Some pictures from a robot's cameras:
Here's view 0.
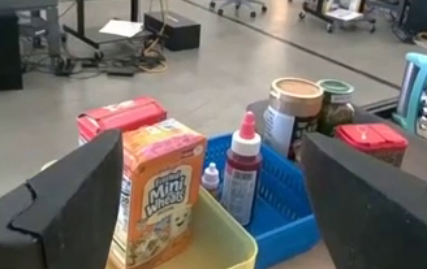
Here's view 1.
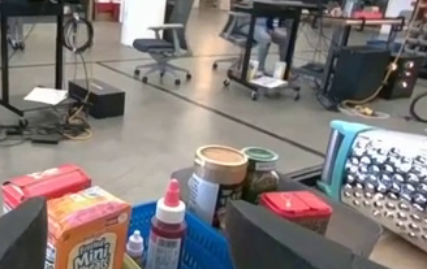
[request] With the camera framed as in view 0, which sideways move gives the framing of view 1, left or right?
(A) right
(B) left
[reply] (A)
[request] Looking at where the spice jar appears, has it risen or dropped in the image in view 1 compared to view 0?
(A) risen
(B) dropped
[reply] (B)
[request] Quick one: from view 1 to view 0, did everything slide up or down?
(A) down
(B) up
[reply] (B)
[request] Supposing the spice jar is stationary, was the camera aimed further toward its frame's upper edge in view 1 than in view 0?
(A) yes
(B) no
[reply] (A)
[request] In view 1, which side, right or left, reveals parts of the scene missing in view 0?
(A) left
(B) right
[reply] (B)
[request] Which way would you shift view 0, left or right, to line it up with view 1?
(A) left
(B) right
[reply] (A)
